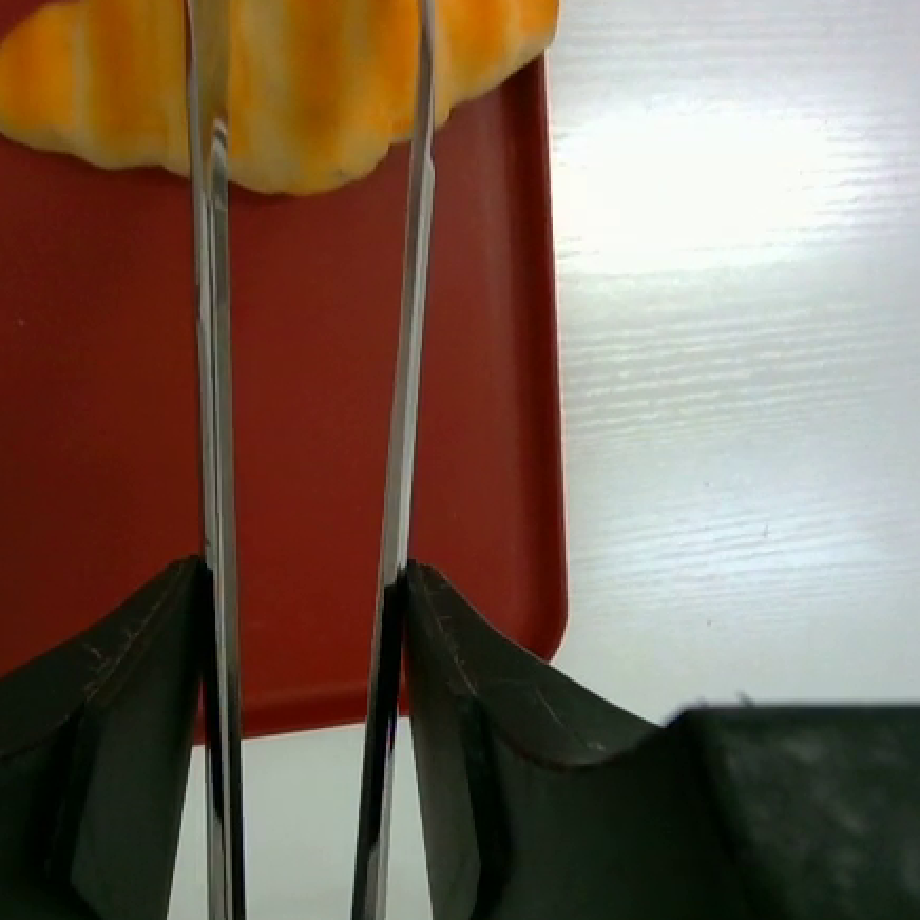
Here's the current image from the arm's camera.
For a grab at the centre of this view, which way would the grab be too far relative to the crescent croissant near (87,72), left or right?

Right.

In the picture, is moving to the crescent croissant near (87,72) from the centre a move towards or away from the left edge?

Towards.

